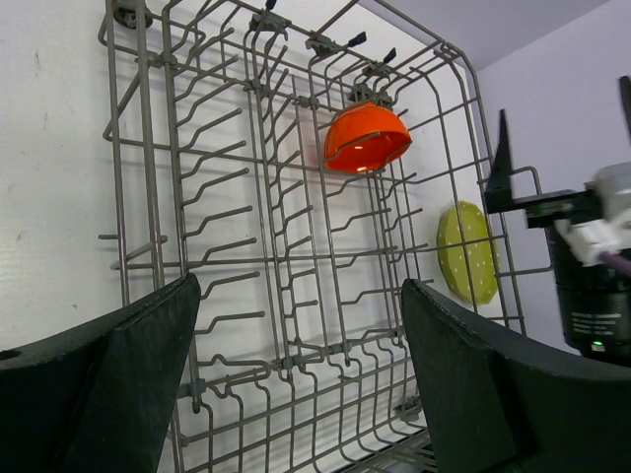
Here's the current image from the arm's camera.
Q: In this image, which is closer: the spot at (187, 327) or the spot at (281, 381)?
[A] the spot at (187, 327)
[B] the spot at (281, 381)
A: [A] the spot at (187, 327)
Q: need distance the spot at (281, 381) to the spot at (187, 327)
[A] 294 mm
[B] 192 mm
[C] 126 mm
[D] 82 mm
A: [A] 294 mm
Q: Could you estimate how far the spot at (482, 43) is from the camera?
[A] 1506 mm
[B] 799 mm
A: [B] 799 mm
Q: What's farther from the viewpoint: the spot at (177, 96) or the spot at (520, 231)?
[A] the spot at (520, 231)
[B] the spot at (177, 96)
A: [A] the spot at (520, 231)
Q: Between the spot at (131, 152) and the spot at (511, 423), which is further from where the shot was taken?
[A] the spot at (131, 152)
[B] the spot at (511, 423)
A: [A] the spot at (131, 152)
